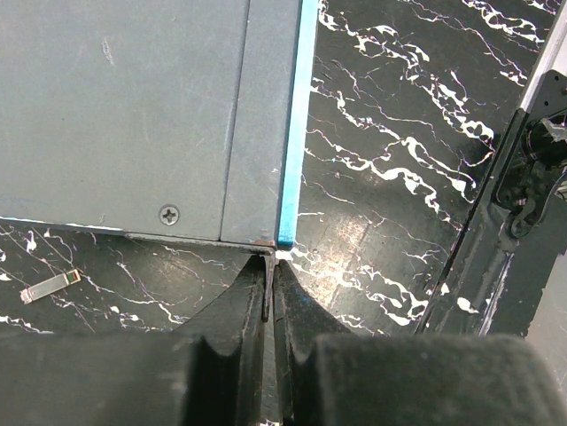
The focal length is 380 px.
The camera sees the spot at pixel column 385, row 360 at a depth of 1.3 in.
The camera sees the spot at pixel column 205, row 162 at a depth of 4.1 in.
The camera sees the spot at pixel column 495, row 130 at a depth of 19.2 in.
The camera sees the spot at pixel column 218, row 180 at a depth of 4.0 in.
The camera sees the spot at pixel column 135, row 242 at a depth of 15.9 in.
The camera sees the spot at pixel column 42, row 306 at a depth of 15.0 in.
